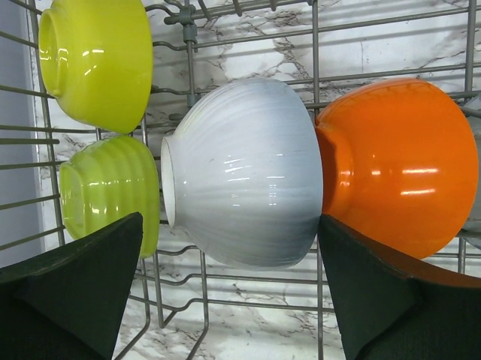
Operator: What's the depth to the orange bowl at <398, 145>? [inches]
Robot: Depth: 5.8 inches.
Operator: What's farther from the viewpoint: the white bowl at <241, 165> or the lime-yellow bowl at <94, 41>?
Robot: Farther: the lime-yellow bowl
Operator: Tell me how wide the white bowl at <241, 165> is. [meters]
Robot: My estimate is 0.086 meters.
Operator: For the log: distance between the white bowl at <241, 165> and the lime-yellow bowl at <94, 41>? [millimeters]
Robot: I'd say 139 millimeters.
